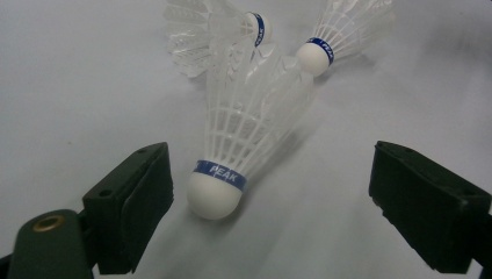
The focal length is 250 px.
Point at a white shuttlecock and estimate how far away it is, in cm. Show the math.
Position in the image: (260, 93)
Opposite edges: (190, 179), (280, 54)
Size in the image = sqrt((280 - 190)**2 + (179 - 54)**2) = 154 px
Physical size ~ 7.3 cm
Depth = focal length * physical size / size in the image = 250 * 7.3 / 154 = 11.9 cm
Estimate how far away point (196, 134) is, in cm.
15.5
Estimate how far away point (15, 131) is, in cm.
13.8
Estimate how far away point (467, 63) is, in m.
0.25
